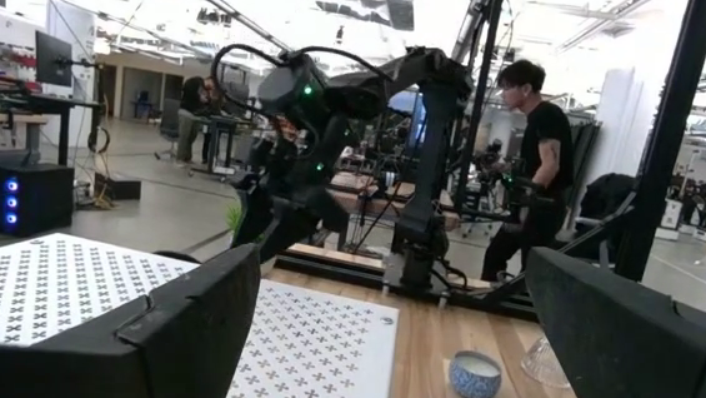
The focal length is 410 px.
| camera range to the point at 702,188 | 460 centimetres |
| the point at 138,85 z distance from camera | 513 centimetres |
| farther-by the point at 49,227 vs the point at 656,356 | 311 centimetres |
| depth at the point at 159,382 | 6 centimetres |
